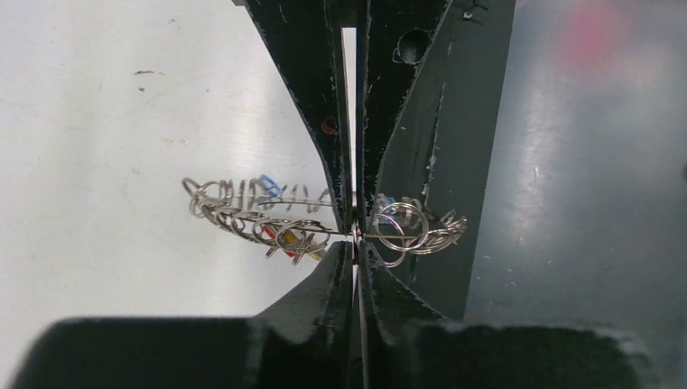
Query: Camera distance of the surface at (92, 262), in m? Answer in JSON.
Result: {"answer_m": 0.374}
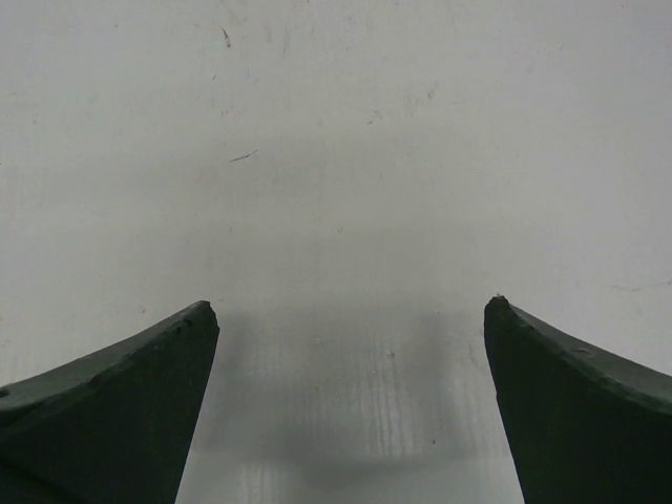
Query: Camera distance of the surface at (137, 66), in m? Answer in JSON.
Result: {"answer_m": 0.229}
